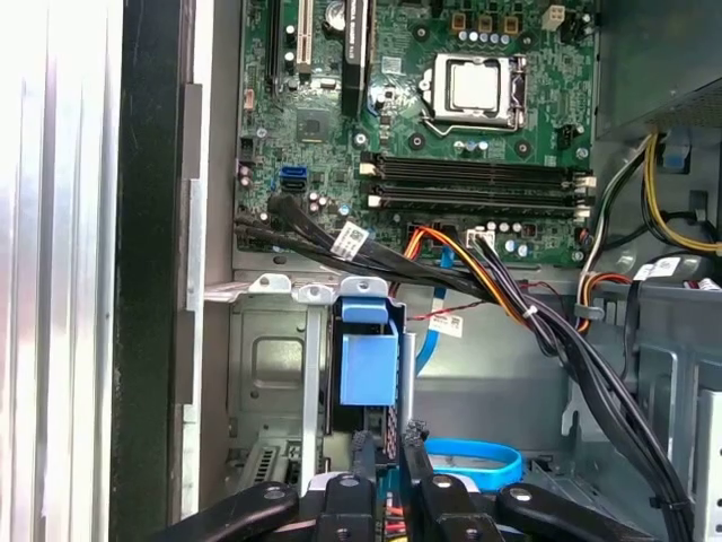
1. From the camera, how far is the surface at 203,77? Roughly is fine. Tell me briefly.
The surface at 203,77 sits about 0.15m away.
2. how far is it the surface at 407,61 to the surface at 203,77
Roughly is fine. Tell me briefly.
About 0.19m, straight-line.
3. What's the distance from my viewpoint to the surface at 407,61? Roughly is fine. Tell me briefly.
I'd say 0.30m.
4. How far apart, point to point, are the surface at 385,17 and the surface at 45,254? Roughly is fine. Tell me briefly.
Around 0.28m.
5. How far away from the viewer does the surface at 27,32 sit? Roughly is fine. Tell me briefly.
About 0.30m.
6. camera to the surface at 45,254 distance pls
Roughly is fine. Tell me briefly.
The depth is 0.31m.
